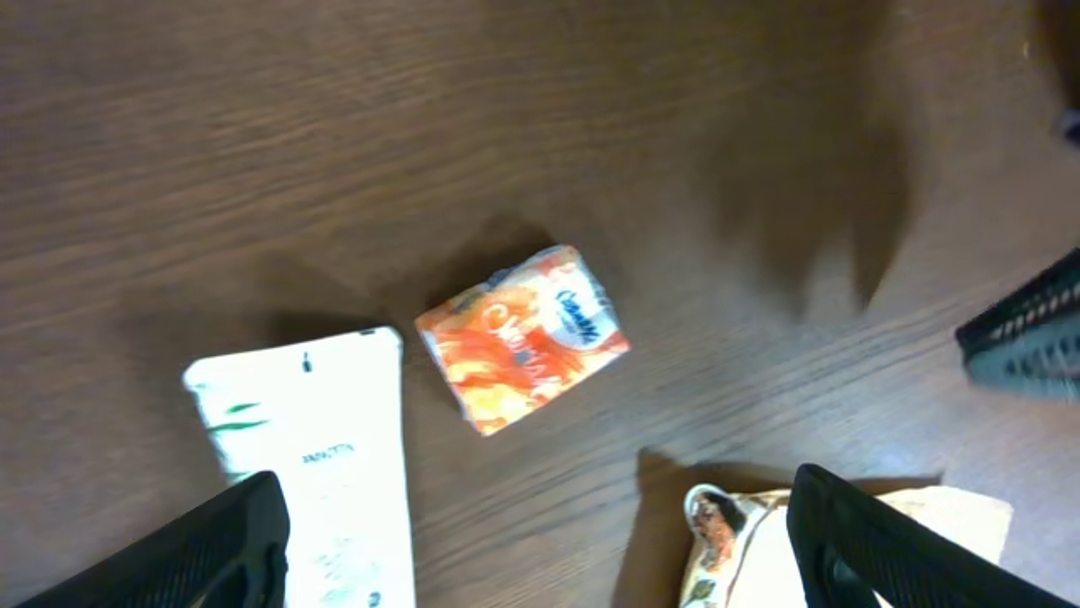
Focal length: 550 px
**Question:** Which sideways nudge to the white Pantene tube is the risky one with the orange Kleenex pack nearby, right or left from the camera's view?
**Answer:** Right

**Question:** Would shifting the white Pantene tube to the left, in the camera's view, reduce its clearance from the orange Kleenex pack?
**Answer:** No

